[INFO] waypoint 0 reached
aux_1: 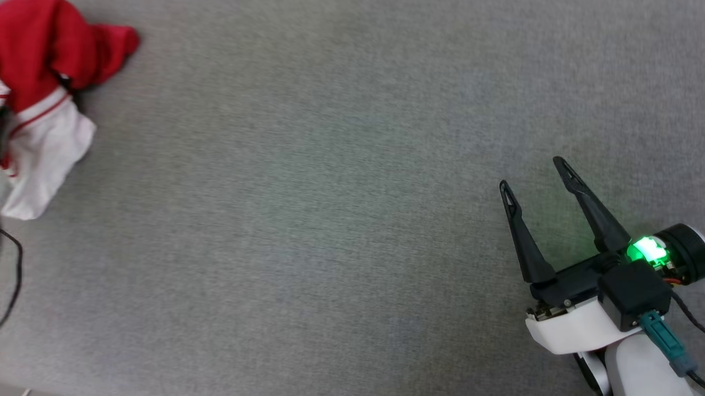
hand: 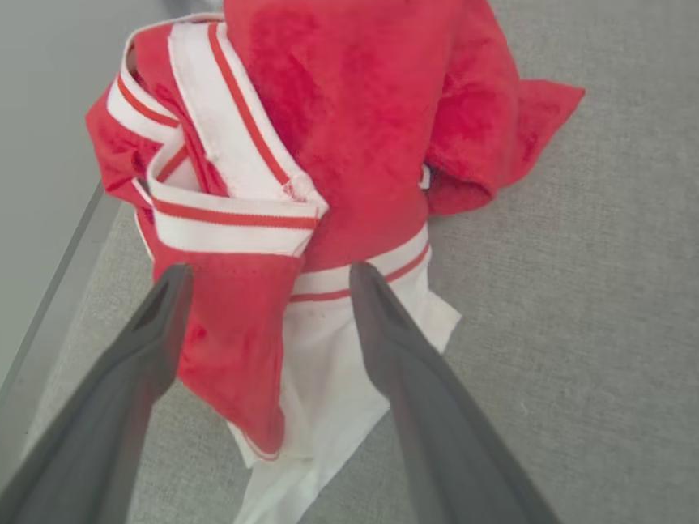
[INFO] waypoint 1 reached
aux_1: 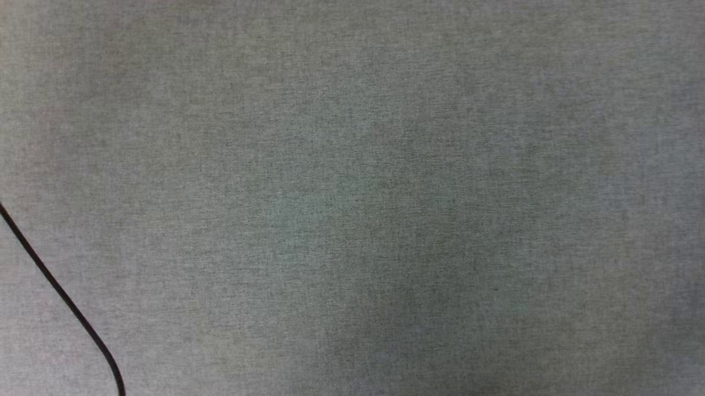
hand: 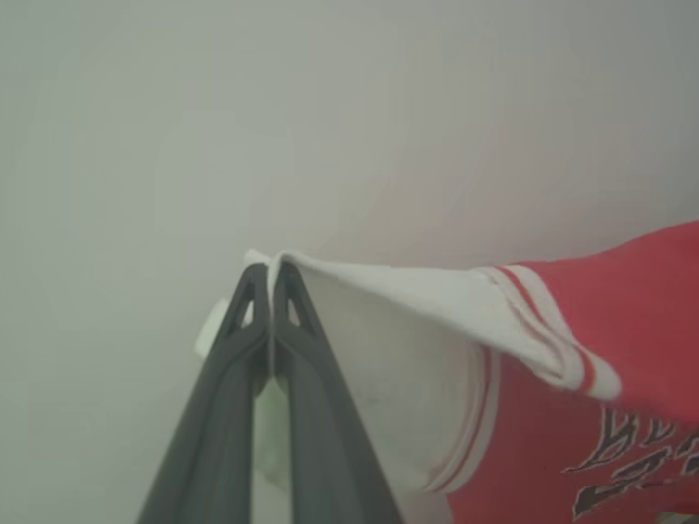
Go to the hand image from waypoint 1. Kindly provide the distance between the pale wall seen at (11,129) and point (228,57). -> 12.9 cm
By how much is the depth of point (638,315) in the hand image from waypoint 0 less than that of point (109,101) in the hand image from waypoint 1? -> 2.7 cm
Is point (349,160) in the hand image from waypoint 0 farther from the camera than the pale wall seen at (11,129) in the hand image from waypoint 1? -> nope
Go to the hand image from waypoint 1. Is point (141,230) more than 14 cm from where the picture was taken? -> yep
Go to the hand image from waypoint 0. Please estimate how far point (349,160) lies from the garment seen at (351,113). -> 1.5 cm
